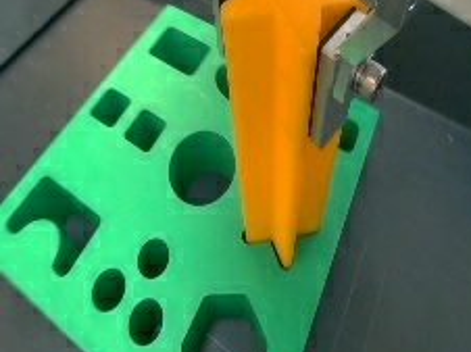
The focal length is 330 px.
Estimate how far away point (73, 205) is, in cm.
27.2
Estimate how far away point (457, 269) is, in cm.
27.7
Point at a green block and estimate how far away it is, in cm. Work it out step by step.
Pixel: (109, 234)
Endpoints: (46, 150), (320, 291)
Span in the image = sqrt((320 - 46)^2 + (291 - 150)^2) = 308 px
Physical span ≈ 23.0 cm
Depth = focal length * physical span / span in the image = 330 * 23.0 / 308 = 24.6 cm
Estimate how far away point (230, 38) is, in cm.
12.4
